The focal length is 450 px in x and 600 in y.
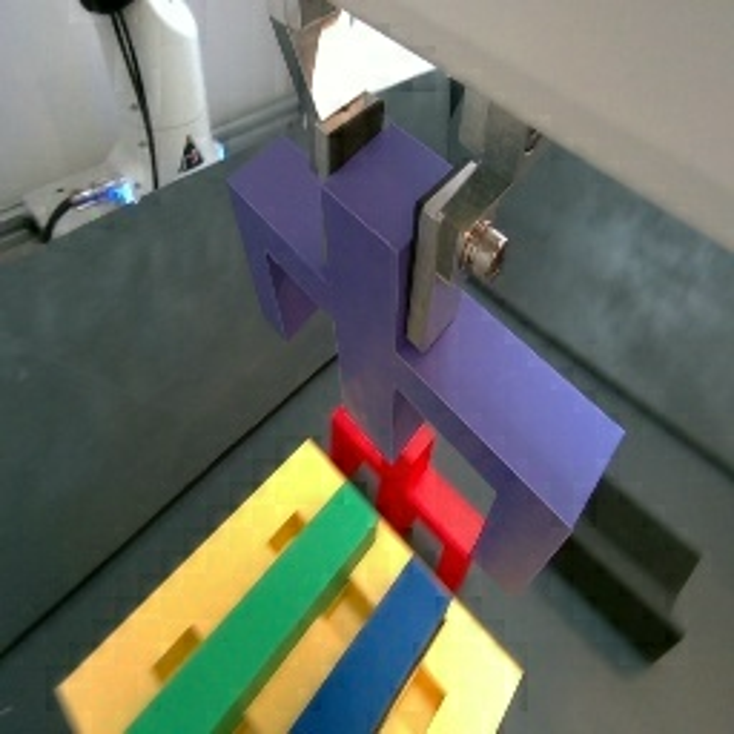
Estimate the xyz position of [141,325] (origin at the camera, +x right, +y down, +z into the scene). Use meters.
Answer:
(-0.204, -0.032, 0.422)

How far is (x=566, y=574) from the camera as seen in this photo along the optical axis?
425 mm

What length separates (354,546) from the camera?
0.344 m

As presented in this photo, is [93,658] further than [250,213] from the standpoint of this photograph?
Yes

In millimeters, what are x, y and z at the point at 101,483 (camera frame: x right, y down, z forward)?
(-229, 76, 397)

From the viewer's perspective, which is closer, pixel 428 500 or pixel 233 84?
pixel 428 500

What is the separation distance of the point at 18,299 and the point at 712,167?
0.449 m

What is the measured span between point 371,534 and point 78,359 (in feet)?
0.912

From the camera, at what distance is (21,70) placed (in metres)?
0.666

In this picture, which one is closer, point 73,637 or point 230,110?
point 73,637

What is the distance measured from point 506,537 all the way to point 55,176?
0.876 m

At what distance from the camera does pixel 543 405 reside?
0.445 feet

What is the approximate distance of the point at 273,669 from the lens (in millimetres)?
312

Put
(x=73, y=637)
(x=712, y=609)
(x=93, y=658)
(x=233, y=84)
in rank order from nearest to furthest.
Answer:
(x=93, y=658)
(x=73, y=637)
(x=712, y=609)
(x=233, y=84)

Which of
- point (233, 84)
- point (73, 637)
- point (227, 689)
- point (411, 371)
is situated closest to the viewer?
point (411, 371)

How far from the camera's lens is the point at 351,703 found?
285 mm

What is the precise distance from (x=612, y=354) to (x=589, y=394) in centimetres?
5.2

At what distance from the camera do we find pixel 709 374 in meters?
0.526

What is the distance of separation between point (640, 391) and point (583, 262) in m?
0.144

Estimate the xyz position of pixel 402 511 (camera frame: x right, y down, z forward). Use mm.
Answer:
(40, 96, 408)

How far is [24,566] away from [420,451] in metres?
0.330

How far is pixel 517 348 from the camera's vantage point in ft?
0.474

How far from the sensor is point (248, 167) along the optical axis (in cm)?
18.6
